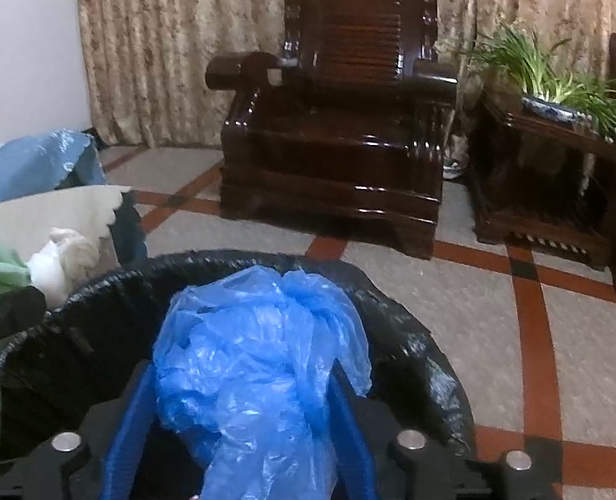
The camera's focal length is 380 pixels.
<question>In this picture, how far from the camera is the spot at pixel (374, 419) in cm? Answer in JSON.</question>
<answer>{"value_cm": 8.6}</answer>
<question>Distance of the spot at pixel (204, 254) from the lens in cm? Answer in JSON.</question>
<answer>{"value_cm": 31.5}</answer>
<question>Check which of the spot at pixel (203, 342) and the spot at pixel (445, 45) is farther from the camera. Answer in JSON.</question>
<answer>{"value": "spot at pixel (445, 45)"}</answer>
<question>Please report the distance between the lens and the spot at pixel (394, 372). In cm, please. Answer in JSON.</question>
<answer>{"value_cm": 24.0}</answer>
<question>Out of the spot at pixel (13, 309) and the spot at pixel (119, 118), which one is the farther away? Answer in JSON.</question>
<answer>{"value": "spot at pixel (119, 118)"}</answer>
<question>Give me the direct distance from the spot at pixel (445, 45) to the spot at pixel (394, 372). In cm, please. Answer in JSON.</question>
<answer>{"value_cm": 169.8}</answer>
